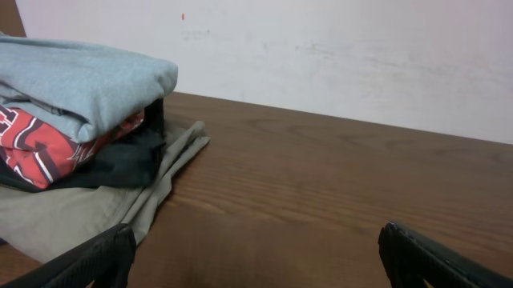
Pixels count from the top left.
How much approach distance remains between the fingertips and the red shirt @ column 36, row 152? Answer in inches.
~5.0 inches
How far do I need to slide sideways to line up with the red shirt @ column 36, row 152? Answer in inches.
Left: 7.6 inches
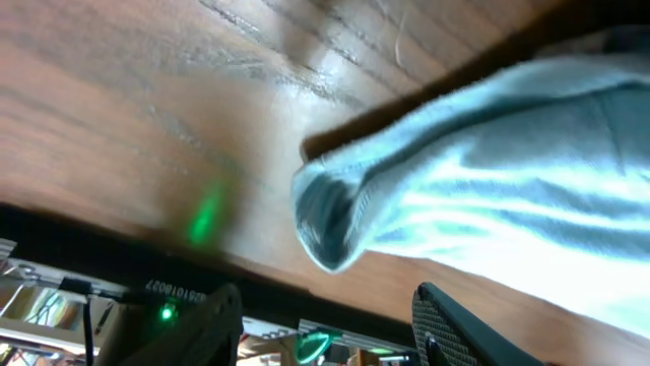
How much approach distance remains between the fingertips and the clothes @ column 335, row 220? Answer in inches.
~1.5 inches
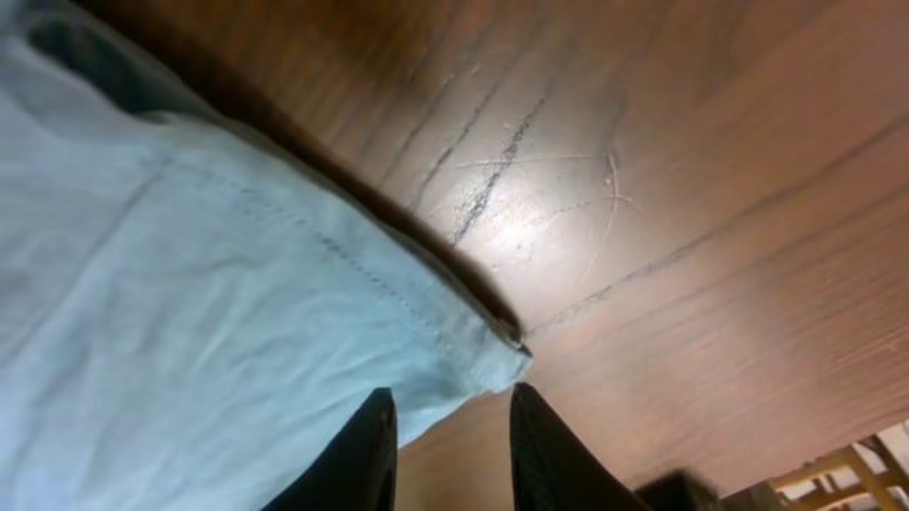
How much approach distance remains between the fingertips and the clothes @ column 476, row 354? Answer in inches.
~2.1 inches
